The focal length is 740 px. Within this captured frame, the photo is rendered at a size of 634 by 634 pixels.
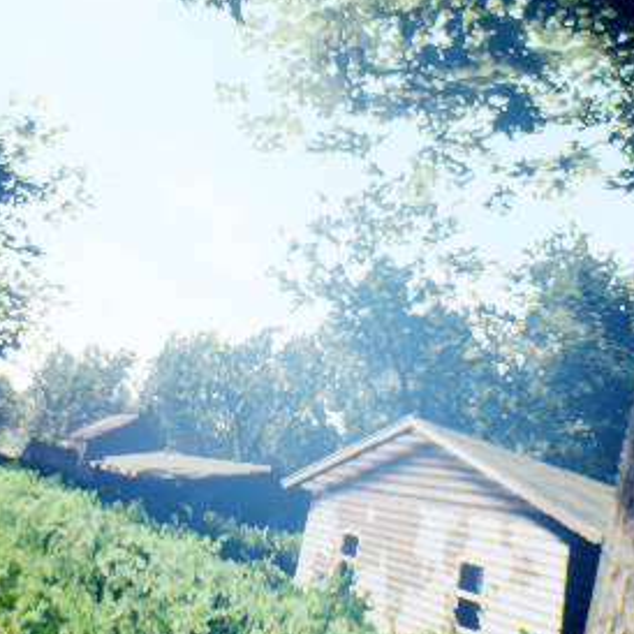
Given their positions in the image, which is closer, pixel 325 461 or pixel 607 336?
pixel 325 461

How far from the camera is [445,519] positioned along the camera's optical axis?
1940 cm

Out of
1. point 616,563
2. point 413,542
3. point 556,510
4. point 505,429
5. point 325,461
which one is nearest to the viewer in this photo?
point 616,563

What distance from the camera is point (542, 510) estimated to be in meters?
17.0

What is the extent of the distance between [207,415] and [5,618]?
6210 cm

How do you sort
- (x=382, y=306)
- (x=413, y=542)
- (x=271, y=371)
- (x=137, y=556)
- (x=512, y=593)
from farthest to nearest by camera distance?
(x=271, y=371)
(x=382, y=306)
(x=413, y=542)
(x=512, y=593)
(x=137, y=556)

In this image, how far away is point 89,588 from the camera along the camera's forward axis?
1087 cm

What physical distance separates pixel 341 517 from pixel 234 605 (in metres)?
16.2

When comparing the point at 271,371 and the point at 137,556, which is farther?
the point at 271,371

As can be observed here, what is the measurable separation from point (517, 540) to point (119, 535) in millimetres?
9840

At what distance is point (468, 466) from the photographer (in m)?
19.3

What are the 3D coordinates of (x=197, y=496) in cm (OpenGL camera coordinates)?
(-696, -1005, -4305)

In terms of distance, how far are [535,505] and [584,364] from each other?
59.5m

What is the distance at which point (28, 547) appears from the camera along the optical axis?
44.8 ft

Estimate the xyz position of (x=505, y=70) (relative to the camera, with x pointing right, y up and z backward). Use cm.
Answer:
(85, 113, -337)

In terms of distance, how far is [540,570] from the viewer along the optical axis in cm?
1659

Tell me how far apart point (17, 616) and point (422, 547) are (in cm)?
997

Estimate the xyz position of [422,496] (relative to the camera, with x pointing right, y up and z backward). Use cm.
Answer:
(267, -460, -2039)

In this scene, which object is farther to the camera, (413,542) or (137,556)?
(413,542)

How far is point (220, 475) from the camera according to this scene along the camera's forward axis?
43.3 meters

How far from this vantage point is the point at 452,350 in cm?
4957

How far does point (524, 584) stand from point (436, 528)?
10.2ft

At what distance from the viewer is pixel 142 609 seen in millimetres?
8639
